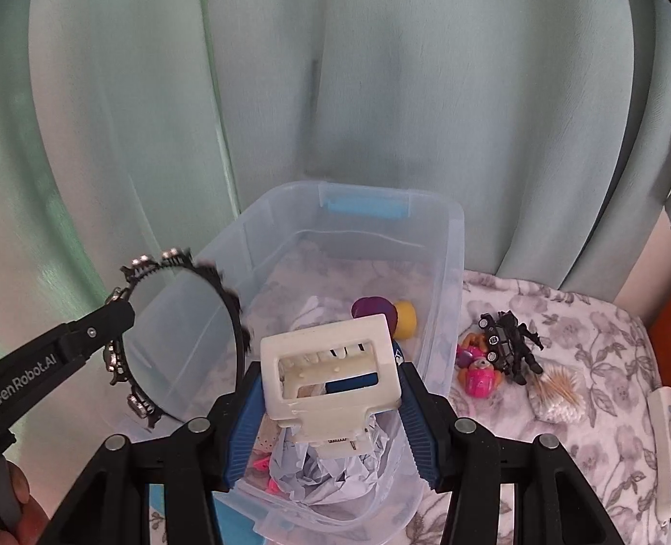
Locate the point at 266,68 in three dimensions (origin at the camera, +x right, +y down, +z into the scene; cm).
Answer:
(-7.6, -23.3, 27.4)

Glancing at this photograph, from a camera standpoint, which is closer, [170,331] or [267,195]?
[170,331]

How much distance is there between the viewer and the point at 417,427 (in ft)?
0.263

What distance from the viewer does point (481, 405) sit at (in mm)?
265

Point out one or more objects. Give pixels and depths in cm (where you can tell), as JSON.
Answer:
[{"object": "blue lid", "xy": [236, 529]}, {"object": "headband", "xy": [232, 304]}, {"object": "clear plastic bin", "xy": [456, 258]}, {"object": "pink toy", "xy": [480, 379], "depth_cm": 25.9}, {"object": "black toy", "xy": [512, 336], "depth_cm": 29.9}, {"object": "teal curtain", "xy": [371, 94], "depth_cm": 27.1}]

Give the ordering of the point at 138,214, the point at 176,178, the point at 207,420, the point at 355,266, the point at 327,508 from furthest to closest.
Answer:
the point at 355,266, the point at 176,178, the point at 138,214, the point at 327,508, the point at 207,420

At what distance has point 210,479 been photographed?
0.057 m

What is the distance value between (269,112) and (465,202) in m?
0.261

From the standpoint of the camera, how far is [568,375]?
0.251 meters

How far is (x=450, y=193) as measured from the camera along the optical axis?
0.332m

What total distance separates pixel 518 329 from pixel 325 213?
0.882ft

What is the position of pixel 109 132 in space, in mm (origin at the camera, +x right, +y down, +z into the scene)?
(-225, -146, 210)

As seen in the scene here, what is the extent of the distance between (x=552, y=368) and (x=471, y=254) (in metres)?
0.196

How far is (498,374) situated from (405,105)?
0.969 feet

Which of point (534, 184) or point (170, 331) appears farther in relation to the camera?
point (534, 184)

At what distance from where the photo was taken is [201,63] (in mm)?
255

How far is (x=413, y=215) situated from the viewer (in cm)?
29.8

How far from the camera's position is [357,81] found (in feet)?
0.867
